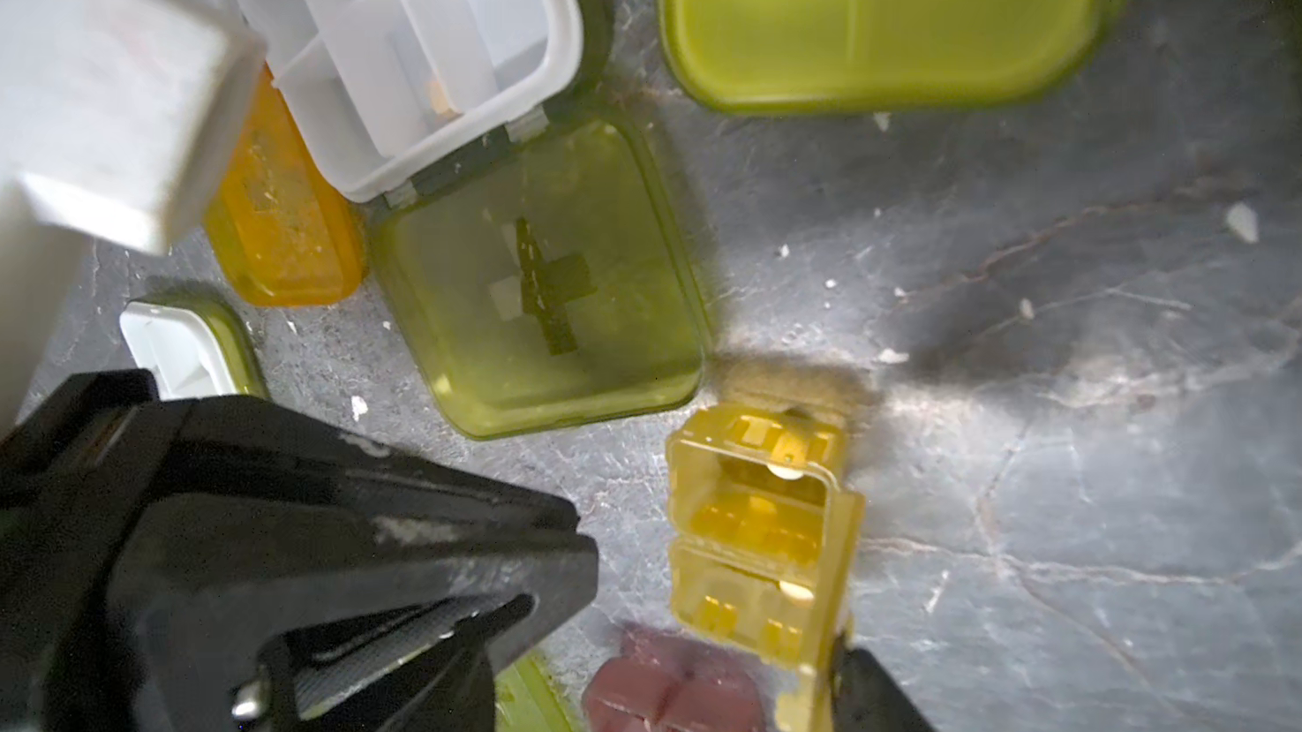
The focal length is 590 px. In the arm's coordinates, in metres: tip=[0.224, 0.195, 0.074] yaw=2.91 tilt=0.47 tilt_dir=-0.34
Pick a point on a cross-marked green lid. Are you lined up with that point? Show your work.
Cross-marked green lid: pixel (536, 273)
Going straight down, the gripper lands at: (787, 464)
Offset right in the picture: about -0.076 m
Offset up in the picture: about 0.034 m
Picture right, in the arm's axes = (cos(yaw), sin(yaw)) = (cos(2.91), sin(2.91)) = (-0.973, 0.230)
Picture up, in the arm's axes = (-sin(yaw), cos(yaw)) = (-0.230, -0.973)
Move = offset right * picture right + offset up * picture up = -0.076 * (-0.973, 0.230) + 0.034 * (-0.230, -0.973) = (0.066, -0.051) m
New position = tip + move = (0.224, 0.195) + (0.066, -0.051) = (0.290, 0.144) m
Distance to move = sqrt(0.066^2 + (-0.051)^2) = 0.083 m
Lined up (within 0.02 m)? 0.083 >= 0.02, so no
